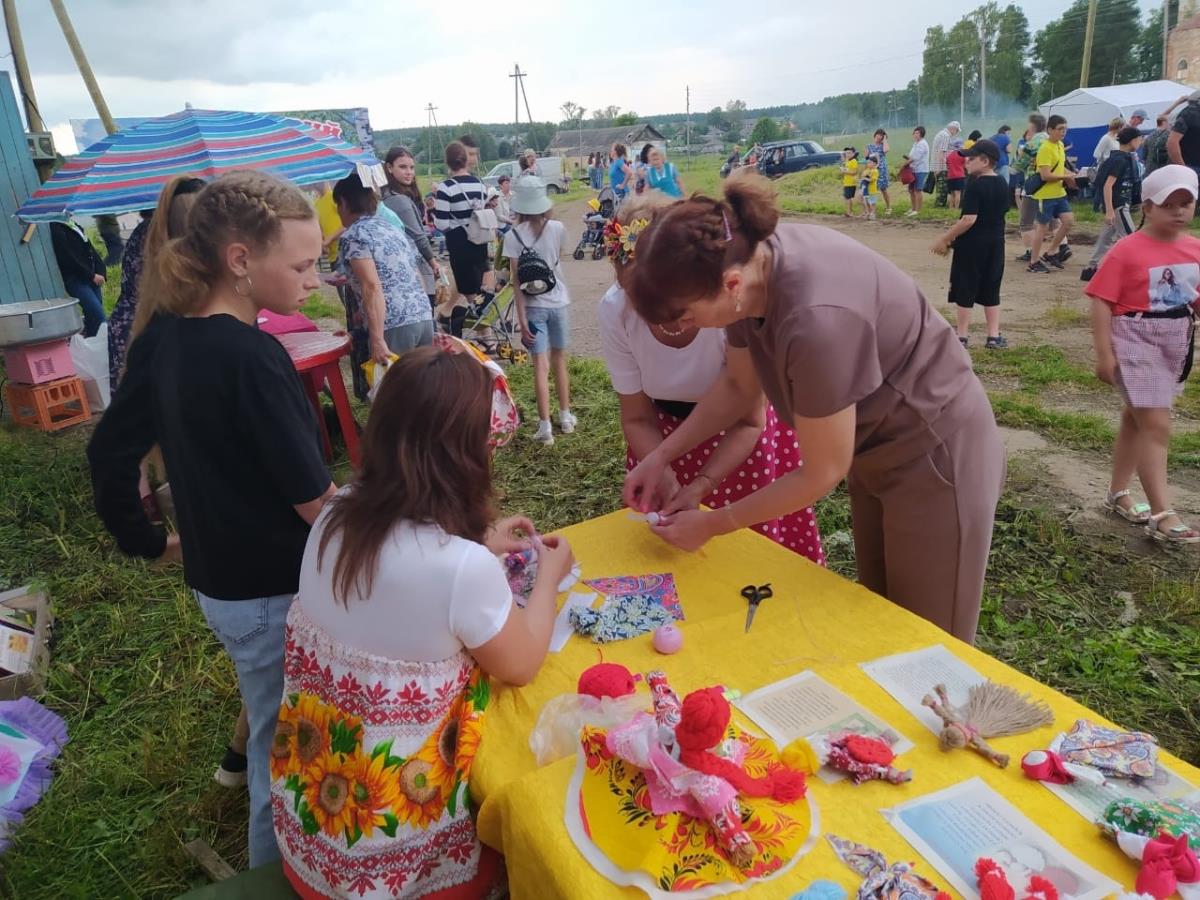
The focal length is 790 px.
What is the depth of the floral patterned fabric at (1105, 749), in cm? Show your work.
Edge pixels: (1052, 742), (1157, 765)
Actual span: about 16.6 cm
Span in the image = sqrt((1157 - 1052)^2 + (765 - 742)^2) = 107 px
Depth = focal length * actual span / span in the image = 790 * 16.6 / 107 = 122.6 cm
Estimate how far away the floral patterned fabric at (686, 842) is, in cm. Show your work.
Edge pixels: (564, 814), (817, 814)
Actual span: about 35.9 cm
Span in the image = 817 - 564 = 253 px
Depth = focal length * actual span / span in the image = 790 * 35.9 / 253 = 112.1 cm
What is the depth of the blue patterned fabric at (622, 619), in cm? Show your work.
Edge pixels: (573, 630), (670, 612)
Actual span: about 21.9 cm
Span in the image = sqrt((670 - 573)^2 + (630 - 612)^2) = 99 px
Depth = focal length * actual span / span in the image = 790 * 21.9 / 99 = 174.8 cm
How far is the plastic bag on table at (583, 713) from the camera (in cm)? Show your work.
Edge pixels: (536, 763), (643, 696)
Actual span: about 22.3 cm
Span in the image = sqrt((643 - 536)^2 + (763 - 696)^2) = 126 px
Depth = focal length * actual span / span in the image = 790 * 22.3 / 126 = 139.8 cm
